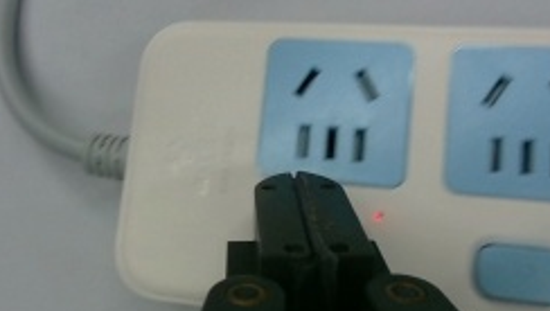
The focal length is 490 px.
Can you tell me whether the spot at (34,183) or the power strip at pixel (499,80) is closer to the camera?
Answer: the power strip at pixel (499,80)
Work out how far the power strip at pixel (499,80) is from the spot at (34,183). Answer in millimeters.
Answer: 138 millimeters
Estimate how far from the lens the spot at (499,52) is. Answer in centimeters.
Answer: 11.3 centimeters
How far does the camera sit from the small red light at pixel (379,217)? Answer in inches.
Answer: 4.3 inches
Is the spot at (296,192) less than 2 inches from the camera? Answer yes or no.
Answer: no
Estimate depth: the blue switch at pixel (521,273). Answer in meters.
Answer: 0.102 meters
